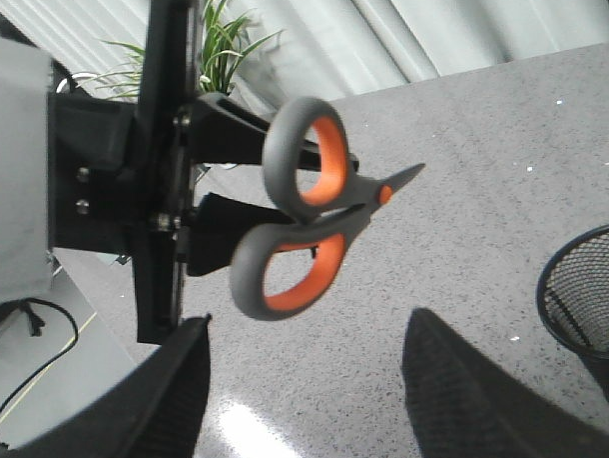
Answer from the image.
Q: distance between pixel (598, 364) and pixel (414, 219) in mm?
329
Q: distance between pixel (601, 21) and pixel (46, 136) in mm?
622
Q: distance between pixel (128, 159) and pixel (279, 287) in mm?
492
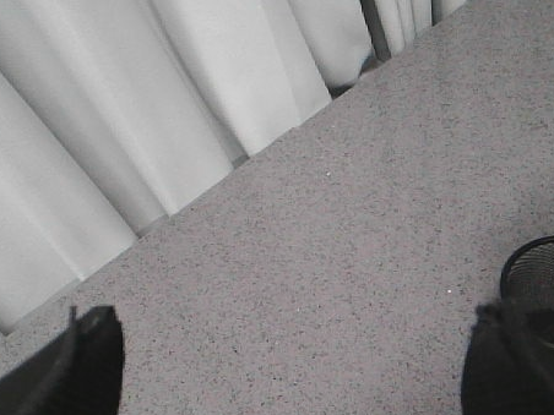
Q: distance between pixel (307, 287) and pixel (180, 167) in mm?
190
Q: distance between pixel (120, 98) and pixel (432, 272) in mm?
320
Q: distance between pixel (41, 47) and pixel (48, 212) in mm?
148
